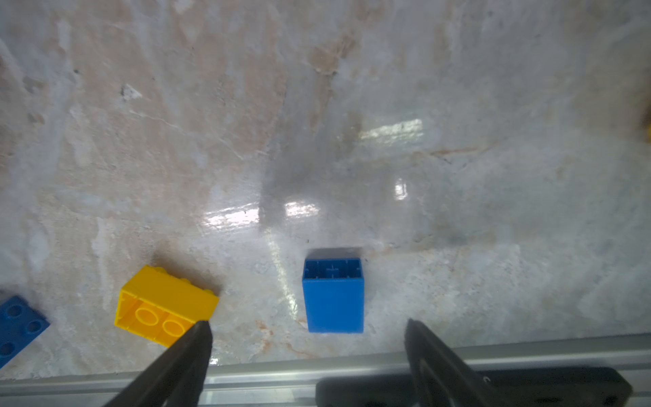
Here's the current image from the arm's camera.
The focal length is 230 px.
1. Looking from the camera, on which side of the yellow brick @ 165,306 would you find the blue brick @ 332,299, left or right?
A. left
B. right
B
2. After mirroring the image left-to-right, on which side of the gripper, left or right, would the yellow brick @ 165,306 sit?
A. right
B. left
A
